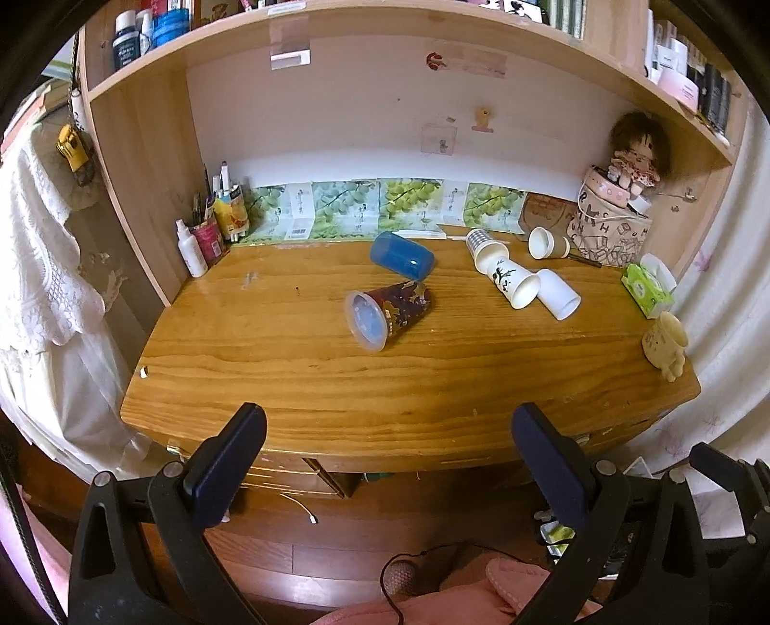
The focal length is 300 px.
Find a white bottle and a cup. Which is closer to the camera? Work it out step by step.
White bottle: at (188, 246), depth ≈ 48.7 cm
Cup: at (378, 315), depth ≈ 38.1 cm
Comparison: 38.1 < 48.7
Closer to the camera: cup
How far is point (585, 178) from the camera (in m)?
0.556
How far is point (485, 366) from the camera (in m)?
0.417
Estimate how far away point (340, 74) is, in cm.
42.8
